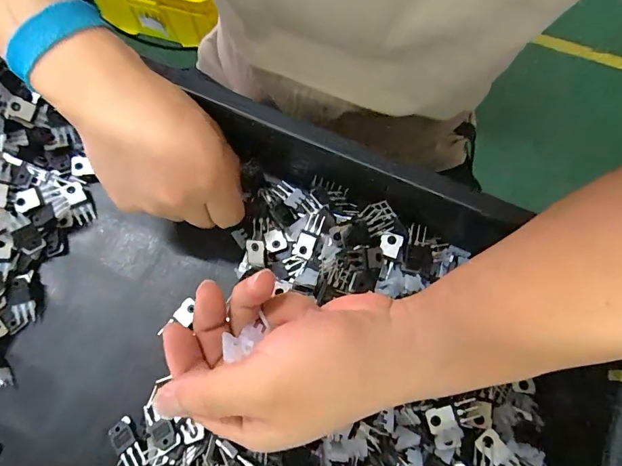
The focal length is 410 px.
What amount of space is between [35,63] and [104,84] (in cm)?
4.2

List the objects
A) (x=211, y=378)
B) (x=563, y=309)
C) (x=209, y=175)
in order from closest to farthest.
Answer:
(x=211, y=378), (x=563, y=309), (x=209, y=175)

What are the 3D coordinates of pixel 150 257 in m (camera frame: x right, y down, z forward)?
(-0.126, 0.019, 0.319)

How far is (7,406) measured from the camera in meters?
0.284

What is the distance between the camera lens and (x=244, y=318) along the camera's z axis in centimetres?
22.7

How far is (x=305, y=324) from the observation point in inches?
7.14

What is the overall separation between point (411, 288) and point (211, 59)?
374mm

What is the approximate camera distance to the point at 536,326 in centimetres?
20.0

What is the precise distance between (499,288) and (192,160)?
0.619 ft

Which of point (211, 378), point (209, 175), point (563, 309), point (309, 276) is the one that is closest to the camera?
point (211, 378)

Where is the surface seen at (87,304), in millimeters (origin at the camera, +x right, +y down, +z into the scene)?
(-170, 54, 308)

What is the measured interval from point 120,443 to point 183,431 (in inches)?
1.77

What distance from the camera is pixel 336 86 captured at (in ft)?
1.195

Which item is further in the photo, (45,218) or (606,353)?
(45,218)

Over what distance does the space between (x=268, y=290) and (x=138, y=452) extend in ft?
0.509

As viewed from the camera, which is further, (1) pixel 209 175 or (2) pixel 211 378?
(1) pixel 209 175

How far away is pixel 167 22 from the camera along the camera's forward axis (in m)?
1.213

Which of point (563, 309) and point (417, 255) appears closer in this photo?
point (563, 309)

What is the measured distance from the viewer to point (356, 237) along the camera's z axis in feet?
0.968

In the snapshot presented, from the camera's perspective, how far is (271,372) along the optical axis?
172mm

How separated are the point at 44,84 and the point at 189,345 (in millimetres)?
179

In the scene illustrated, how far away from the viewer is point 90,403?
0.285m

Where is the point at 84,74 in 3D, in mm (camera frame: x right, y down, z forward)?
(-131, -92, 235)
